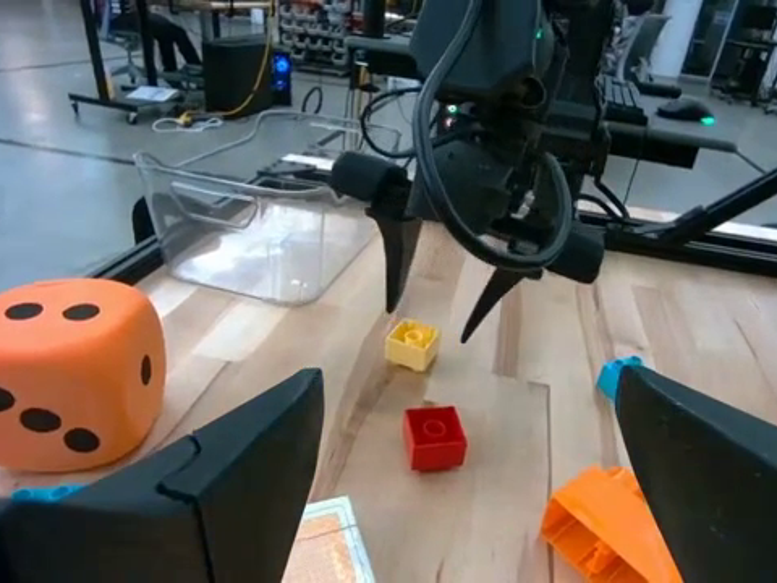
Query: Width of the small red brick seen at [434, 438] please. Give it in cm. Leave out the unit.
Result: 3.5
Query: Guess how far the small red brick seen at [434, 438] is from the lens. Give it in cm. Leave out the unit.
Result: 30.4
